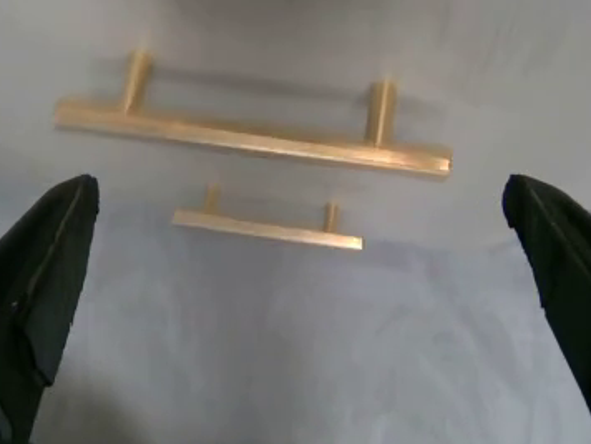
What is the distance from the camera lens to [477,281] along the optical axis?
25.50 inches

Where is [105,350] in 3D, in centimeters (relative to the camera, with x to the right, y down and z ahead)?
(-22.3, 15.0, 63.0)

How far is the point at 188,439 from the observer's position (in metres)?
0.617

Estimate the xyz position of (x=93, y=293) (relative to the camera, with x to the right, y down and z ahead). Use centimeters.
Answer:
(-24.2, 8.6, 64.1)

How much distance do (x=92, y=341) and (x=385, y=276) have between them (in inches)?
13.91

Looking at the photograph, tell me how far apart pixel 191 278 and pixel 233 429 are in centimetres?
17.8

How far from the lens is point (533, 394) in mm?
630

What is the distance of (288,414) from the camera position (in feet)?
2.048

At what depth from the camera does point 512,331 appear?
63.9 centimetres

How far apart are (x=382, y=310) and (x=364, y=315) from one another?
0.87 inches

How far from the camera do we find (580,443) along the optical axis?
623 mm

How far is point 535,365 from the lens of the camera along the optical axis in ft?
2.082

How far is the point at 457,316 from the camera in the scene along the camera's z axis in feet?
2.105

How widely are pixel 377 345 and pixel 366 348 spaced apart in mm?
14

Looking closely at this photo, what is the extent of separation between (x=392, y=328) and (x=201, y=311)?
22.3cm

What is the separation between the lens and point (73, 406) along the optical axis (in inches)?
24.34

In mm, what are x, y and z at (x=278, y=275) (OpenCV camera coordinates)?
(-21, 63, 647)

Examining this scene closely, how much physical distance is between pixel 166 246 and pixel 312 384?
23.5 cm
